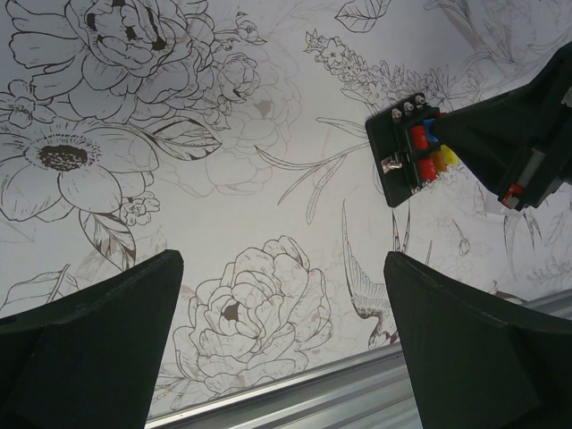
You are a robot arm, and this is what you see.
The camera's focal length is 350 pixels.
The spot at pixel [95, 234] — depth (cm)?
21.2cm
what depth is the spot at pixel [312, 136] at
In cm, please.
27.3cm
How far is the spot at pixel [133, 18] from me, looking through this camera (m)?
0.200m
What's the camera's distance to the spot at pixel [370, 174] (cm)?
30.9cm
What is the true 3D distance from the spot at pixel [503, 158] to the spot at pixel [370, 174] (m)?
0.104m
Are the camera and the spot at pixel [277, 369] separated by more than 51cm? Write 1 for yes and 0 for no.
0
